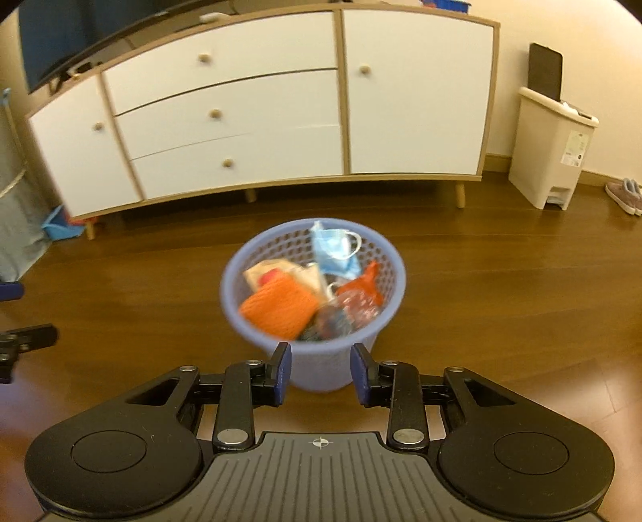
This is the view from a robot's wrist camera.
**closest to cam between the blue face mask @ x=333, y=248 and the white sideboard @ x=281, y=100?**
blue face mask

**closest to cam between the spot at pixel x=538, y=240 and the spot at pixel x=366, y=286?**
spot at pixel x=366, y=286

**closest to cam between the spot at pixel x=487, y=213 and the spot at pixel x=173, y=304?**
spot at pixel x=173, y=304

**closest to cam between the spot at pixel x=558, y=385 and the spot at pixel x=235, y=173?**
spot at pixel x=558, y=385

